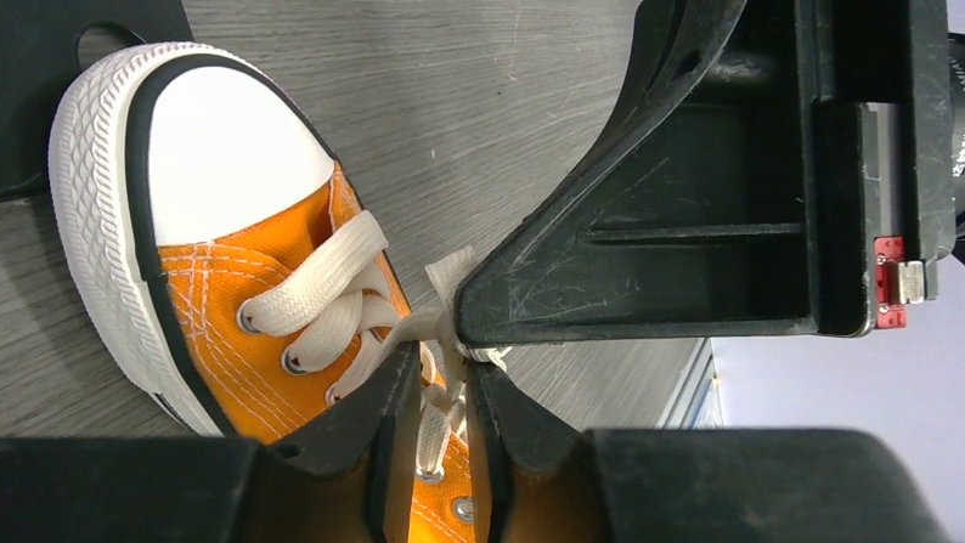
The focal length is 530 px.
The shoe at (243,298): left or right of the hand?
Left.
